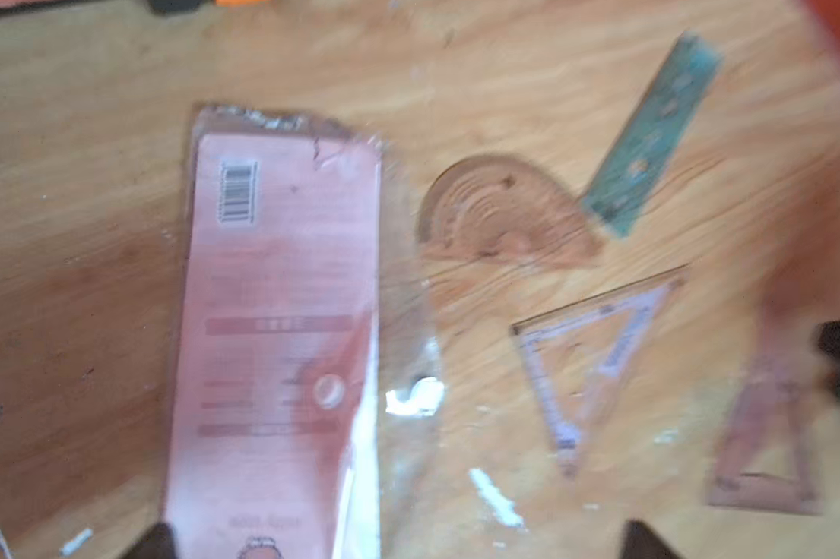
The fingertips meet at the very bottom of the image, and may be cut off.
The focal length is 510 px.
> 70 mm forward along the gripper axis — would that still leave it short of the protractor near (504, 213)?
yes
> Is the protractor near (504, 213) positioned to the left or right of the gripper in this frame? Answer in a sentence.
With the gripper as reference, the protractor near (504, 213) sits to the right.
